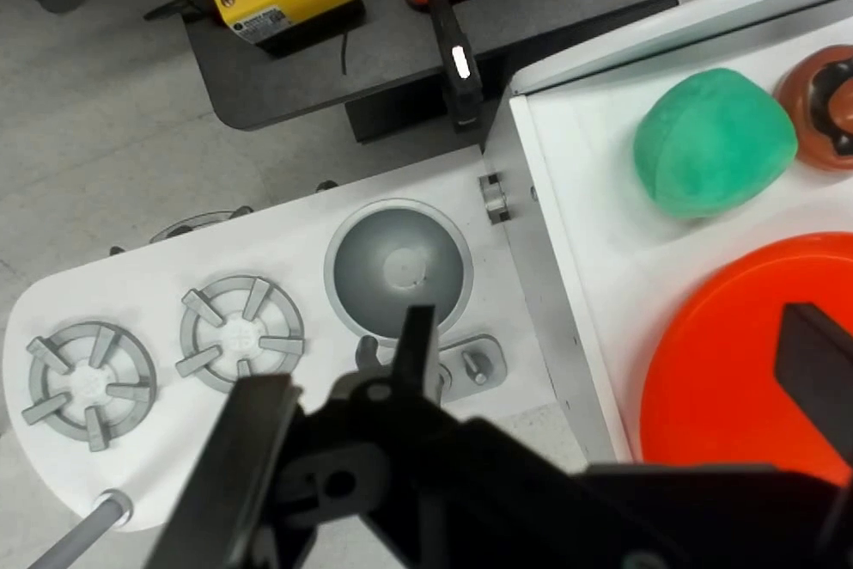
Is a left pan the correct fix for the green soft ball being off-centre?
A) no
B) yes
A)
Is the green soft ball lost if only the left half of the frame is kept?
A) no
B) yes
B)
